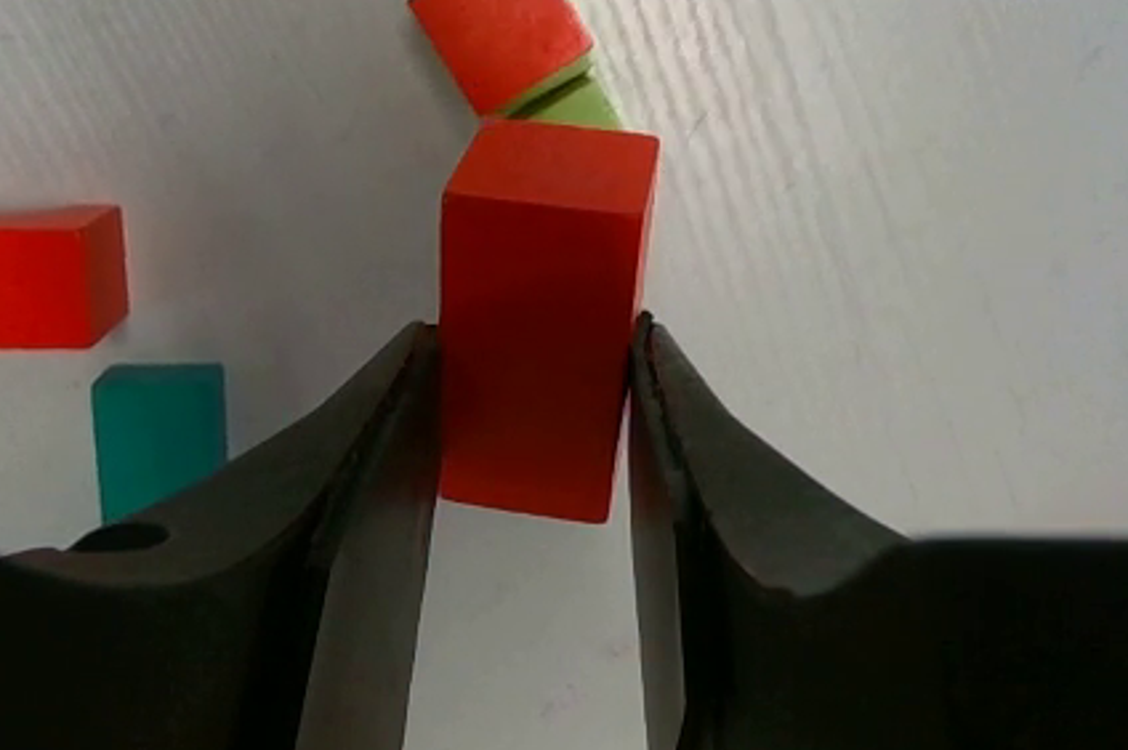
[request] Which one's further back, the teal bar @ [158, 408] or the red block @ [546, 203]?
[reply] the teal bar
